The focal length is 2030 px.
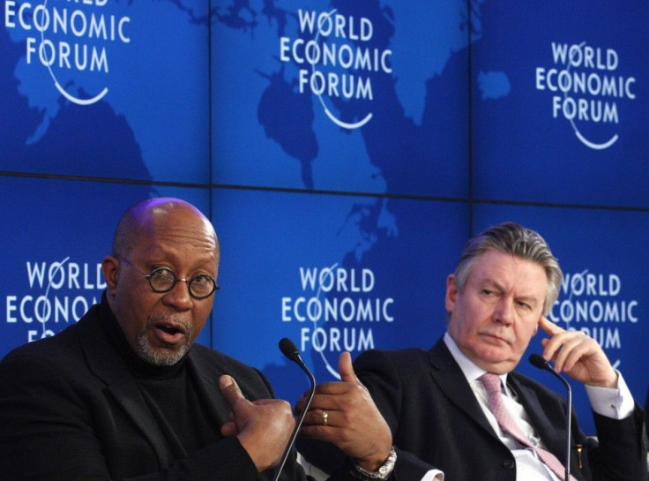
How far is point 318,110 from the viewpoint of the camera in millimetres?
8273

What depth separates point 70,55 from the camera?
7215mm

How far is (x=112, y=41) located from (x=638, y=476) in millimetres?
2457

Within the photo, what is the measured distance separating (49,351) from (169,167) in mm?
3279

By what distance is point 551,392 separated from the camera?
6746 mm

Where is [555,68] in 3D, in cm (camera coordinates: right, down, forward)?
(109, -81, 952)

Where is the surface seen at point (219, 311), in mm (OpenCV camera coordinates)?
(-402, 269, 7754)

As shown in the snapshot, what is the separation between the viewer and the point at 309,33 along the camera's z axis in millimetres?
8273

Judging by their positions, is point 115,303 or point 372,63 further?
point 372,63

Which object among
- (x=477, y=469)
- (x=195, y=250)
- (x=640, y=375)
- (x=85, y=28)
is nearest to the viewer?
(x=195, y=250)

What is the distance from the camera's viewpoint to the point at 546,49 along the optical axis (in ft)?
31.2

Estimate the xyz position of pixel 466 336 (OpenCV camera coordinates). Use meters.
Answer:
(0.44, 0.30, 6.33)

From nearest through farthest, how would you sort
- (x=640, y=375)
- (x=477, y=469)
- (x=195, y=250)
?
(x=195, y=250) < (x=477, y=469) < (x=640, y=375)

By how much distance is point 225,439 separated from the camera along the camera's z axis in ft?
13.8

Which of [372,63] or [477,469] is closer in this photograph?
[477,469]

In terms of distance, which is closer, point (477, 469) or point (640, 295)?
point (477, 469)

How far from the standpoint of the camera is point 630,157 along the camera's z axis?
9875mm

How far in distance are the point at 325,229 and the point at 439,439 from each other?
99.4 inches

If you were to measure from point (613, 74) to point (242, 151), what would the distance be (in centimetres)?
258

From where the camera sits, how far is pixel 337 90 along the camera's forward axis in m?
8.37

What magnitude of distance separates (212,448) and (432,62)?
491 centimetres

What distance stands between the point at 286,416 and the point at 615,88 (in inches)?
227

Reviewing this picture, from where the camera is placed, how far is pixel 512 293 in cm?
633
